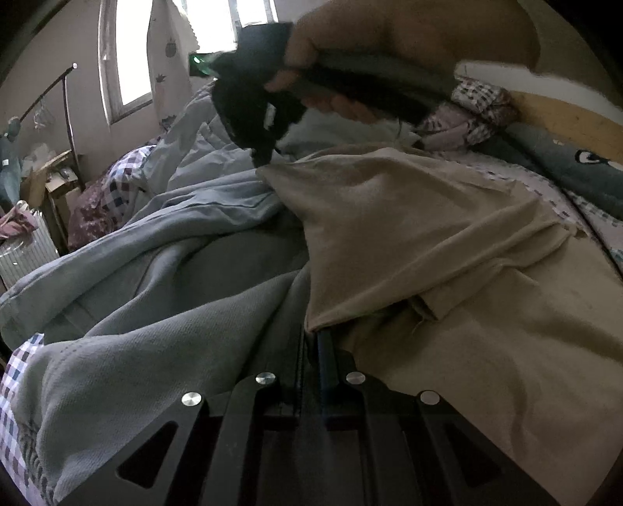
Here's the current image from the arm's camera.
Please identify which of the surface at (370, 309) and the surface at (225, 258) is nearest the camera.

The surface at (370, 309).

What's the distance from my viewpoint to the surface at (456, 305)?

About 128 mm.

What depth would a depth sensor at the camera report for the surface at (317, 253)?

About 154 mm.

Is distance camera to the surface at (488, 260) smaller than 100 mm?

No.

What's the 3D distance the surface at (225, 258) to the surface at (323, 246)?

About 76 mm.

